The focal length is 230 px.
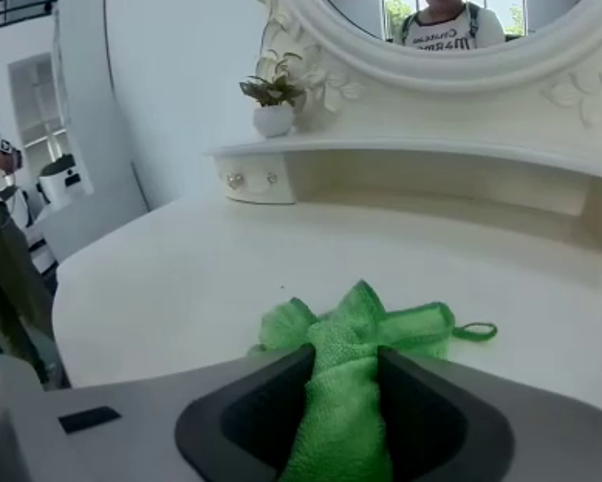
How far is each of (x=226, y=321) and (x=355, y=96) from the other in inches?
12.96

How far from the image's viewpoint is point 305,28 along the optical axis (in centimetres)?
28.1

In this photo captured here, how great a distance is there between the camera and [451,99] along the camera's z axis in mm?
223

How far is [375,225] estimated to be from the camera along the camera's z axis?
0.806ft

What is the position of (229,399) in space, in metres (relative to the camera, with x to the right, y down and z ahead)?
(-0.023, 0.047, 0.064)

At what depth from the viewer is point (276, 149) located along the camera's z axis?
0.284 m

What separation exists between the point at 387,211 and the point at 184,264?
0.240 metres

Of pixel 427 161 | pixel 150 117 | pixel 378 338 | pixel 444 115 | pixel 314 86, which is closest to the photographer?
pixel 378 338

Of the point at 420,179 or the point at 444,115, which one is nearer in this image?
the point at 444,115

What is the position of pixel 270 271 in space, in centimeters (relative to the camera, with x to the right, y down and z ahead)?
(-2.8, 2.8, 21.1)

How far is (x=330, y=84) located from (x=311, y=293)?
0.315 metres

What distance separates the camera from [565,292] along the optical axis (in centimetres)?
10.5

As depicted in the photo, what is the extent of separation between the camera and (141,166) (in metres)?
1.118

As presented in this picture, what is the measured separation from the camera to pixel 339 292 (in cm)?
17.1

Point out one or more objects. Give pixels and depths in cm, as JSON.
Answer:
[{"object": "cloth", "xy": [347, 402], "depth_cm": 8.9}, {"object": "tabletop", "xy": [551, 309], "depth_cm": 10.0}, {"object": "small potted plant", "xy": [274, 107], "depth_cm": 31.1}]

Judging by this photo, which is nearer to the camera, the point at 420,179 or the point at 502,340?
the point at 502,340

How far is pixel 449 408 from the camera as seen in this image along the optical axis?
5.2cm

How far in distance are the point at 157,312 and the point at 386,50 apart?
15.05 inches
